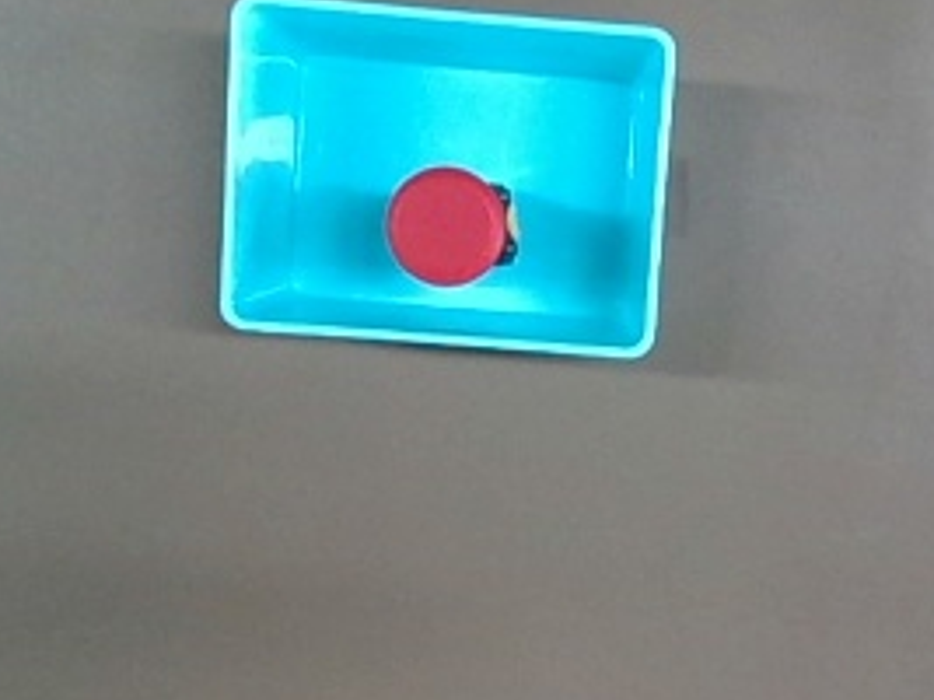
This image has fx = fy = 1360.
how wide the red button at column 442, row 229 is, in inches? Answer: 1.6 inches
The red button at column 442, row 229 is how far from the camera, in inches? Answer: 17.1 inches
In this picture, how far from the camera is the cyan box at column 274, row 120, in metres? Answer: 0.479 metres
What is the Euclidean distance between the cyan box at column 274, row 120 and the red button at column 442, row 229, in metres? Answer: 0.091 metres
